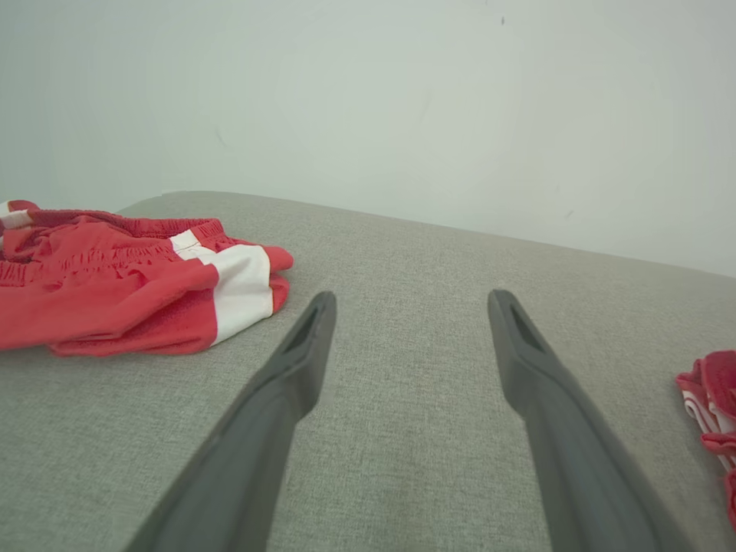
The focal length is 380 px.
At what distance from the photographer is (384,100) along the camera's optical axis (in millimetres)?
556

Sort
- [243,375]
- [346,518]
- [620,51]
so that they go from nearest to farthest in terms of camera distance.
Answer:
[346,518] < [243,375] < [620,51]

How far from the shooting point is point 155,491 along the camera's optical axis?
0.564ft

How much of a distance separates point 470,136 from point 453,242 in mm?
243

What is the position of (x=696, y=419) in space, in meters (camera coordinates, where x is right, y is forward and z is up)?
(0.213, 0.210, -0.093)

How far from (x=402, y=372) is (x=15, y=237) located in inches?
12.63

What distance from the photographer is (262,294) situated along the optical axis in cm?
26.2

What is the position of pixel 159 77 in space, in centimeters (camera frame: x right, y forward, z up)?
(-31.3, 59.3, 30.0)

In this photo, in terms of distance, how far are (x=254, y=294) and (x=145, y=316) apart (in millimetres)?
65

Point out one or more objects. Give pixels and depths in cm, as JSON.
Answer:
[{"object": "shorts", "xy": [93, 284], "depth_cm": 24.6}]

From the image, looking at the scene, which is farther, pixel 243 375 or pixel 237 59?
pixel 237 59

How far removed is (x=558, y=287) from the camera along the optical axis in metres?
0.336

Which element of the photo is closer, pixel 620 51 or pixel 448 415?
pixel 448 415

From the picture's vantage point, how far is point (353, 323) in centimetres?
26.7

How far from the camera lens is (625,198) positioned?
56.0 cm

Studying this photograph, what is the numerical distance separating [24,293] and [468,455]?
28.4 cm

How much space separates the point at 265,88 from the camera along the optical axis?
576 millimetres

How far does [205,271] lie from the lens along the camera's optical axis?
0.783 ft
